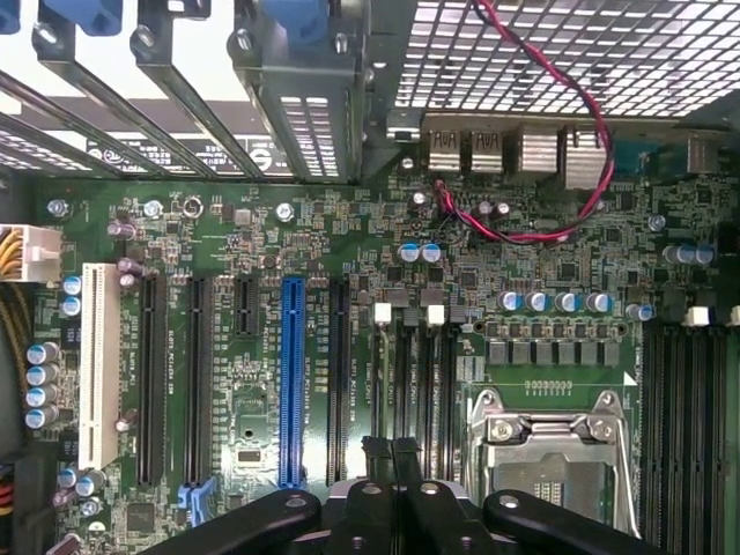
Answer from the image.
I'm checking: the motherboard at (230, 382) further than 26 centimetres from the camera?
No.
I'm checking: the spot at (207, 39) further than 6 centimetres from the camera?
Yes.
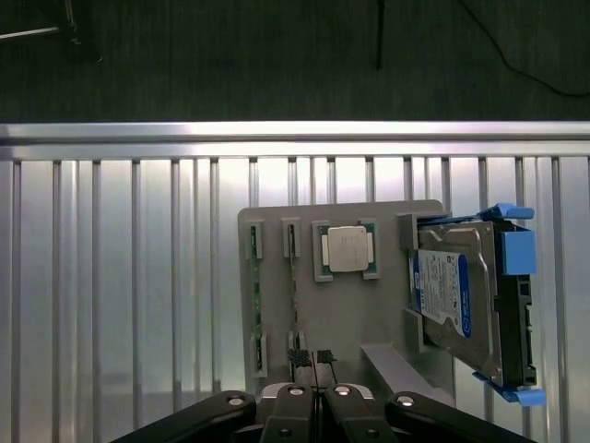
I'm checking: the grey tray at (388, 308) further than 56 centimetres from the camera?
No.
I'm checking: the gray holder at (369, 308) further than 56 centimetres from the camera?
No.
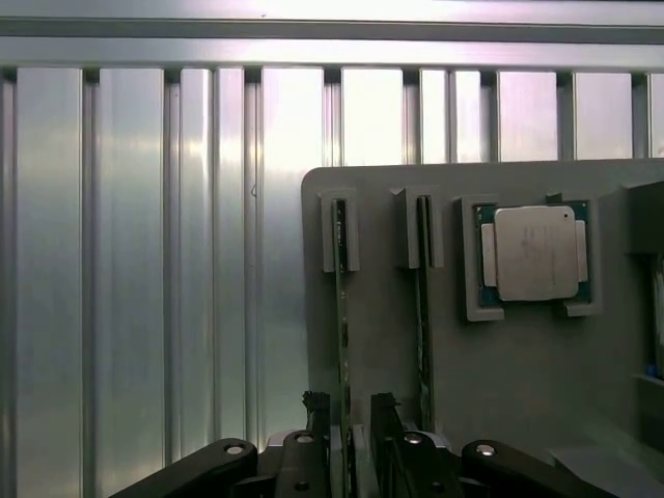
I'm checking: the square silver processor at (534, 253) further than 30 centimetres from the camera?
No.
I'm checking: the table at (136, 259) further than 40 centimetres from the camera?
No.
